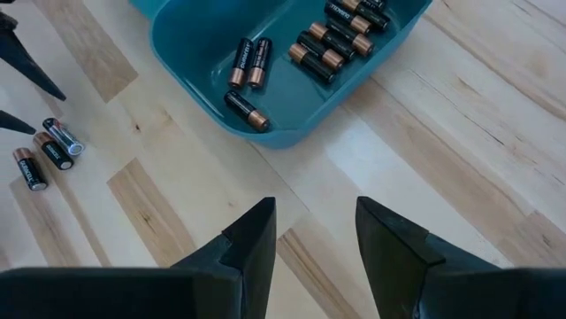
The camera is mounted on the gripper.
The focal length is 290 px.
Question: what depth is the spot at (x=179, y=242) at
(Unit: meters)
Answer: roughly 0.255 meters

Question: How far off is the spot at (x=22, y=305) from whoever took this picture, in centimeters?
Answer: roughly 3.6 centimeters

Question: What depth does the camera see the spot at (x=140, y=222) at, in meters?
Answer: roughly 0.265 meters

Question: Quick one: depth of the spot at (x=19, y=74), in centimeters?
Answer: roughly 33.5 centimeters

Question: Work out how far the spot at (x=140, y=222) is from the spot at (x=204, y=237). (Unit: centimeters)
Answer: roughly 6.6 centimeters

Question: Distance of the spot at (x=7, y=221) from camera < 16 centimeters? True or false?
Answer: false

